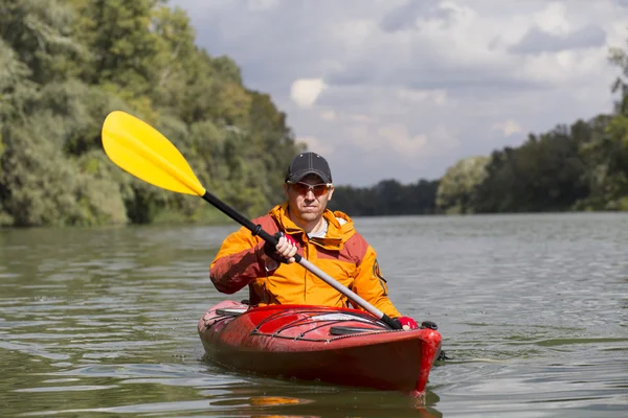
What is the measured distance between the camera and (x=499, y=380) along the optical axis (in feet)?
21.3

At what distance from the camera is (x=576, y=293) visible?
40.3 feet

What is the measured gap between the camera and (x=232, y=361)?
6984 millimetres

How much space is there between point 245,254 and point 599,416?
7.32 ft

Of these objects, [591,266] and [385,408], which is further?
[591,266]

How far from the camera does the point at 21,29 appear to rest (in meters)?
34.2

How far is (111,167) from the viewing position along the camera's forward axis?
37.1 m

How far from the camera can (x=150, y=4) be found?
156ft

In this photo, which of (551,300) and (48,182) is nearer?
(551,300)

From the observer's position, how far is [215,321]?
766cm

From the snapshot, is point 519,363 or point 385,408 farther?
point 519,363

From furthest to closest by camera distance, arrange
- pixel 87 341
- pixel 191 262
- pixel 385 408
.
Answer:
pixel 191 262 → pixel 87 341 → pixel 385 408

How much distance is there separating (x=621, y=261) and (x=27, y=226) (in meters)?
23.4

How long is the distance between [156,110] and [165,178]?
135 ft

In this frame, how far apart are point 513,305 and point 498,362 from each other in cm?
388

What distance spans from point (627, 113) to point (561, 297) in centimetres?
5185

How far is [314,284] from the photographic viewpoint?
22.9 feet

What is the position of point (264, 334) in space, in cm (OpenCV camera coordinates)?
(-29, 75, 661)

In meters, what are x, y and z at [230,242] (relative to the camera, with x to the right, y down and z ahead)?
(-0.51, 0.21, 6.87)

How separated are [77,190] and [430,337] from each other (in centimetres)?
3055

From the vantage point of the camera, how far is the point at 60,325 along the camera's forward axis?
9.72 metres

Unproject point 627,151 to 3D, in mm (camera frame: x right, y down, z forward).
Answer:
(18903, -3503, 67312)

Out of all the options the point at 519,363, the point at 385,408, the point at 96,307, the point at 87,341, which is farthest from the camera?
the point at 96,307
